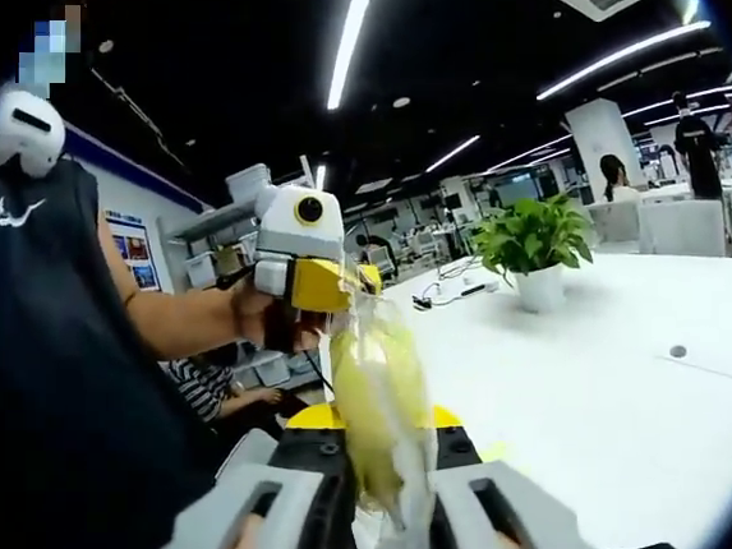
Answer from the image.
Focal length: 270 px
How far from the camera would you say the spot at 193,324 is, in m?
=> 0.283 metres
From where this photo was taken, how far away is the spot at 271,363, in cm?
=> 235.1 centimetres
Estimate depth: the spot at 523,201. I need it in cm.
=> 58.4 centimetres
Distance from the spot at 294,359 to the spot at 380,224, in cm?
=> 375.1 centimetres
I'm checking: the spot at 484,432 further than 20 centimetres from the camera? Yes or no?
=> yes
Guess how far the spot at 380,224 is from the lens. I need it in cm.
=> 557.9 centimetres
